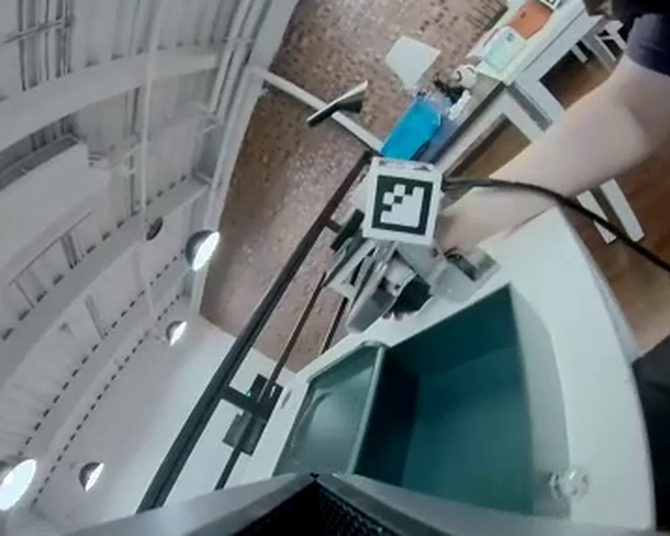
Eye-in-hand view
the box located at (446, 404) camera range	200 millimeters
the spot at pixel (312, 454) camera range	209 millimeters
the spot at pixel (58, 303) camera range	2085 millimeters
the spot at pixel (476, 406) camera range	177 millimeters
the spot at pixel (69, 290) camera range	2211 millimeters
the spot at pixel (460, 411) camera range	185 millimeters
